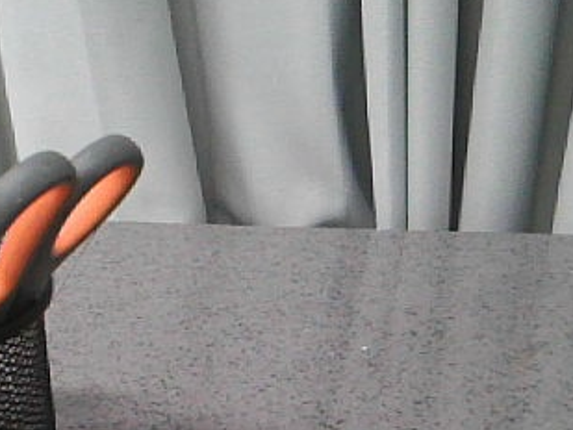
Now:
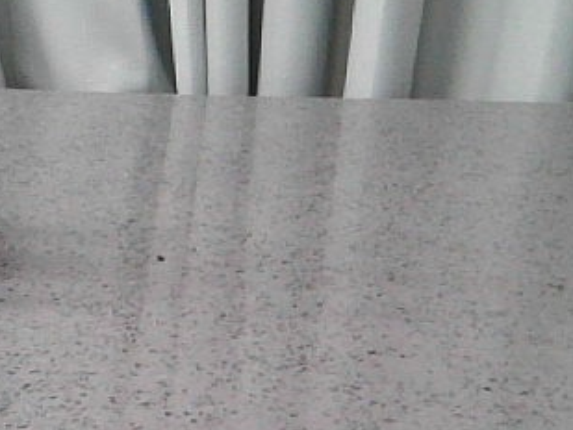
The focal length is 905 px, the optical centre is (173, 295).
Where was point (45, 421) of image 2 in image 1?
out of view
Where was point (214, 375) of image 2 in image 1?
out of view
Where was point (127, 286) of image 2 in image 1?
out of view
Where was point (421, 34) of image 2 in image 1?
out of view
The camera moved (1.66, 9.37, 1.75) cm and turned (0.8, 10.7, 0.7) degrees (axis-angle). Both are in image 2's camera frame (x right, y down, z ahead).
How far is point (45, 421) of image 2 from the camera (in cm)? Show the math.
Same point in image 1: out of view, so can't triangulate
Depth by eye ~ 26.0 cm
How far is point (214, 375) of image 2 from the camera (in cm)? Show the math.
Same point in image 1: out of view, so can't triangulate
Depth by eye ~ 28.4 cm
